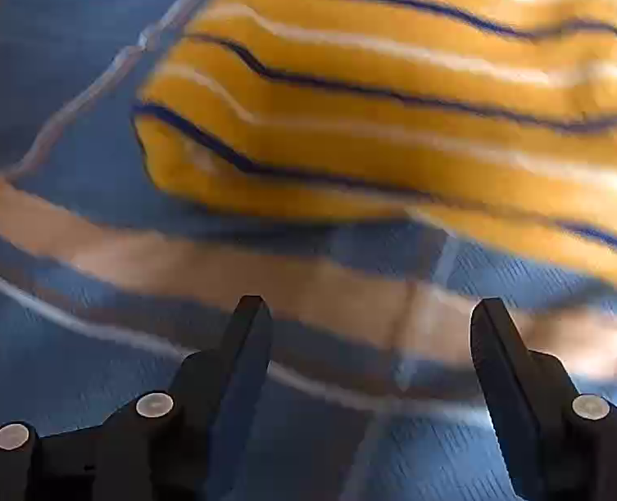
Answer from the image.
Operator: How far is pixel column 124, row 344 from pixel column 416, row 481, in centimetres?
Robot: ~10 cm
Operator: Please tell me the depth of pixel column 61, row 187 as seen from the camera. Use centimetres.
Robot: ~19 cm
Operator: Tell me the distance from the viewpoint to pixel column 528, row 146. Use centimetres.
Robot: ~16 cm
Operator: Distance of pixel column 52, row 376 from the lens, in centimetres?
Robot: ~15 cm
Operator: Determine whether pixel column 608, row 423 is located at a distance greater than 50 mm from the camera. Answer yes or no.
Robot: yes
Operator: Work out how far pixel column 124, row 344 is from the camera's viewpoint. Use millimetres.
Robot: ~154 mm
